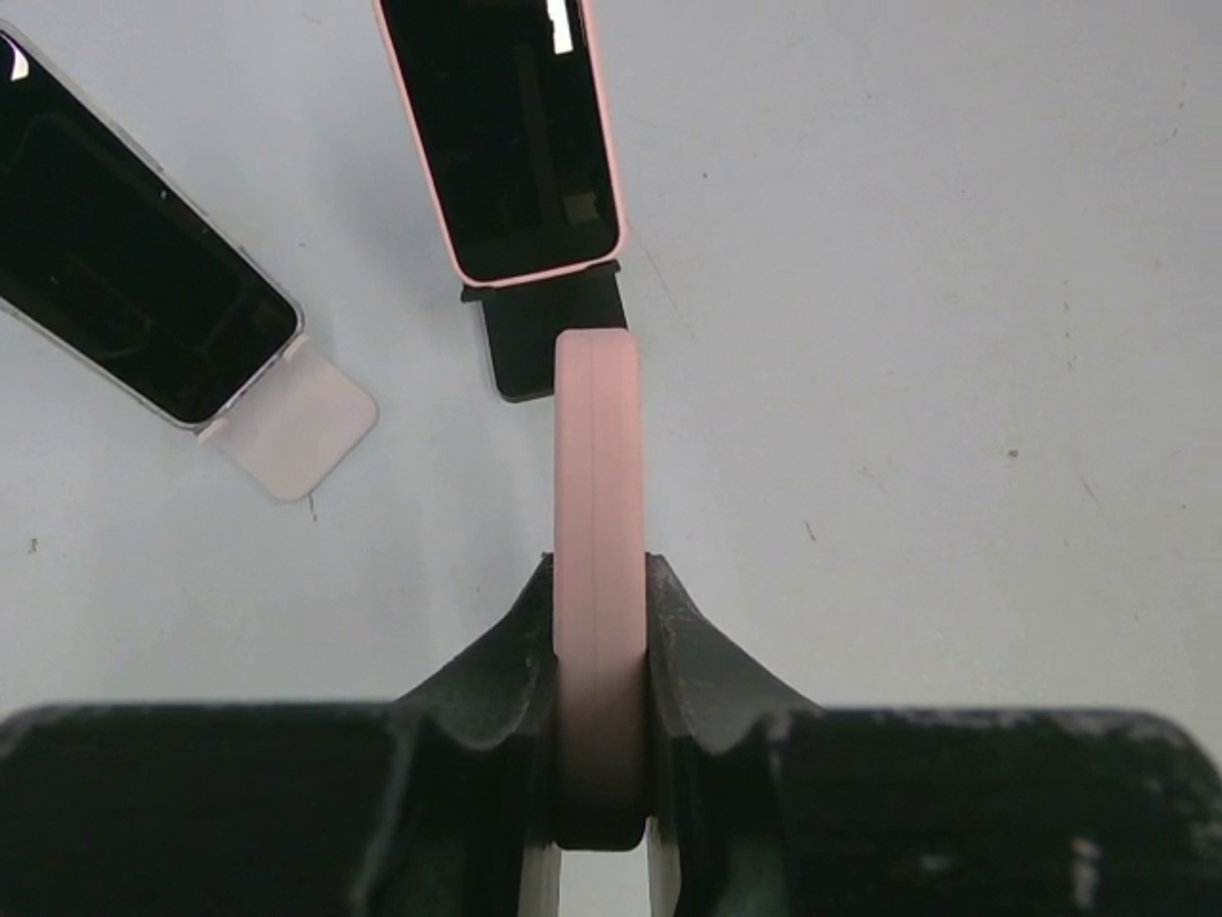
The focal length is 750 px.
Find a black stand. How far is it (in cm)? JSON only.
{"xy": [527, 316], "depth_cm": 38.1}
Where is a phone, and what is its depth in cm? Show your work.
Position in the image: (499, 75)
Edges: (418, 146), (605, 116)
Apparent span = √((605 - 418)² + (146 - 116)²) = 189 px
Physical span ≈ 7.3 cm
Depth = focal length × physical span / apparent span = 750 × 7.3 / 189 = 29.0 cm
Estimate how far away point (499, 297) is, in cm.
38.5
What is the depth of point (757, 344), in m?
0.375
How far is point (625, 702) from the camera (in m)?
0.095
